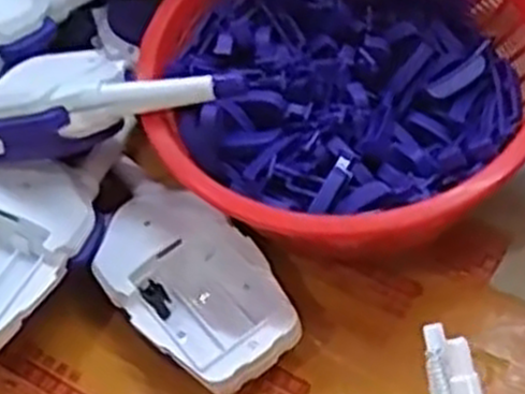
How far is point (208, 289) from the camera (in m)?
0.375
